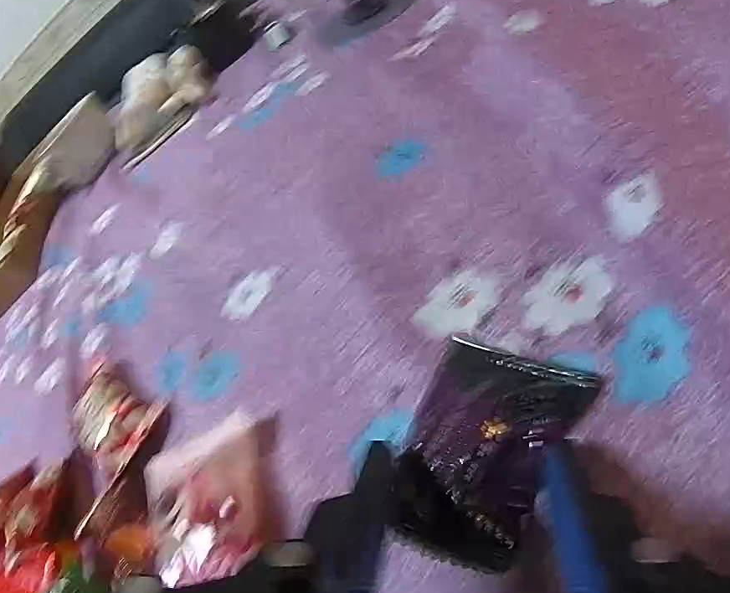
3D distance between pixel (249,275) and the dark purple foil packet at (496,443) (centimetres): 14
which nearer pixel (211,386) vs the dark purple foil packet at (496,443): dark purple foil packet at (496,443)
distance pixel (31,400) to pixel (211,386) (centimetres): 20
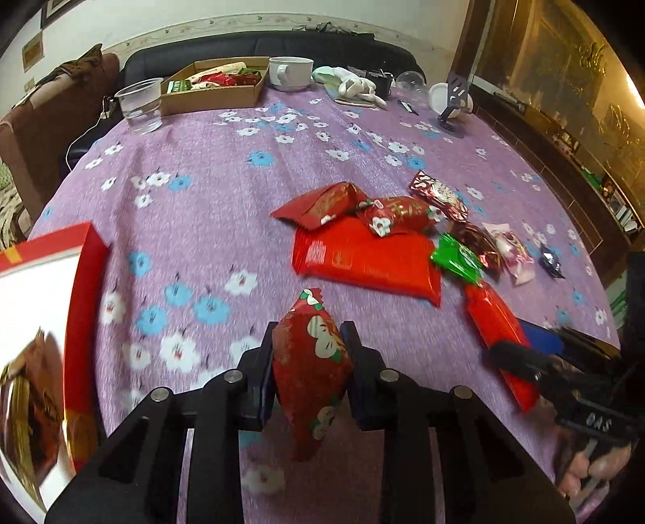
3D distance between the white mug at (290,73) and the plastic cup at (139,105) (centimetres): 26
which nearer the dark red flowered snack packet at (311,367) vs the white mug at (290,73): dark red flowered snack packet
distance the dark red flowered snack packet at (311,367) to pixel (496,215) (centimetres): 30
